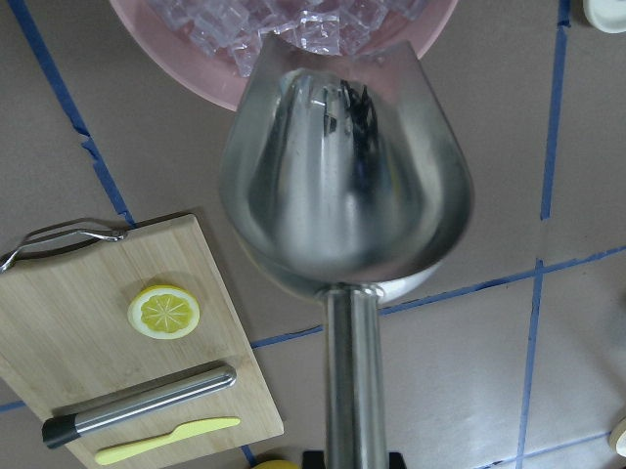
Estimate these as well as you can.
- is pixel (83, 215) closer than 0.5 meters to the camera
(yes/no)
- Yes.
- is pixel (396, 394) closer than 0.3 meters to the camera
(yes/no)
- No.
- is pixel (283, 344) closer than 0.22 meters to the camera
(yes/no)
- No.
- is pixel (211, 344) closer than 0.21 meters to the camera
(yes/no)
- No.
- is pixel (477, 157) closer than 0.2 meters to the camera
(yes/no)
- No.
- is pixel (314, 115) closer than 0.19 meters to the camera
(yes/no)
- Yes.
